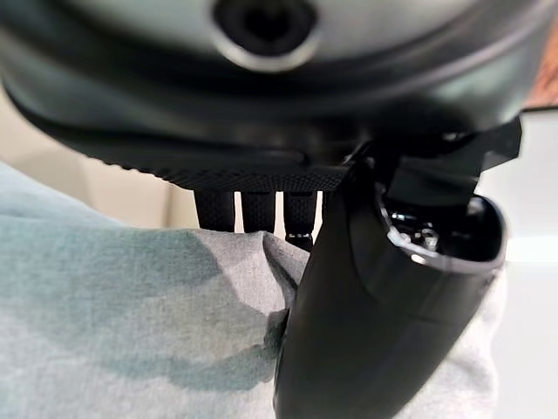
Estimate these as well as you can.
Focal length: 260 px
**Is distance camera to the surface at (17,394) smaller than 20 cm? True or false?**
True

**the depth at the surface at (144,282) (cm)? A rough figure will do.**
11 cm

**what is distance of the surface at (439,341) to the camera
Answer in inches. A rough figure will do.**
3 in

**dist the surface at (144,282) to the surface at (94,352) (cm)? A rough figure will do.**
3 cm

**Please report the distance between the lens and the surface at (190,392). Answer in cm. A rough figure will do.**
10 cm

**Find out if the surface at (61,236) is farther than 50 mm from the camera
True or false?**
True

